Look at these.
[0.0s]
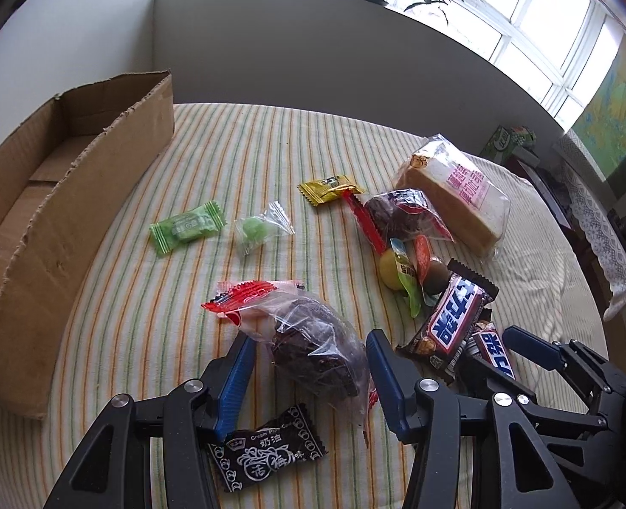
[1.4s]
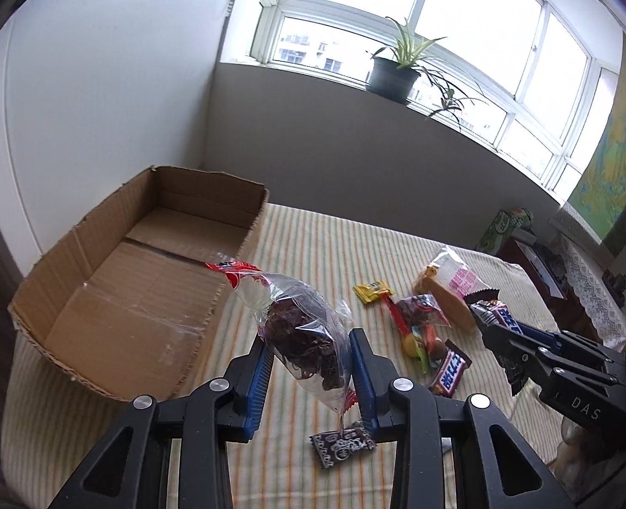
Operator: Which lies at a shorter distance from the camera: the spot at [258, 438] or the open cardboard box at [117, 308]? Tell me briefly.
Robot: Going with the spot at [258, 438].
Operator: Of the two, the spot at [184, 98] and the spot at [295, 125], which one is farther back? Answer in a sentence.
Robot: It would be the spot at [295, 125].
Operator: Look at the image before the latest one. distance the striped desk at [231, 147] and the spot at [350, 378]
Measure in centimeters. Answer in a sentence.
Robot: I'd say 19.7cm.
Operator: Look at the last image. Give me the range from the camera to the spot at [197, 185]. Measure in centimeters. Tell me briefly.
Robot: Roughly 29.1cm from the viewpoint.
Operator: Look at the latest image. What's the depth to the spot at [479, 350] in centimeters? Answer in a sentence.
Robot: The depth is 26.6cm.
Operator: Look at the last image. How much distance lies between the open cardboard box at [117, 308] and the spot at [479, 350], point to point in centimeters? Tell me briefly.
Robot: Just about 40.5cm.
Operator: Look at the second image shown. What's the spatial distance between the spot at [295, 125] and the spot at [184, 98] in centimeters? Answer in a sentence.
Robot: I'd say 32.0cm.
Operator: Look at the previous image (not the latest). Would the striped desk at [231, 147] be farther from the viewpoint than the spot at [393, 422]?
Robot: Yes
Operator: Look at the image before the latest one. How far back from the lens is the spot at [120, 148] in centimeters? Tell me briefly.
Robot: Somewhere near 11.6cm.
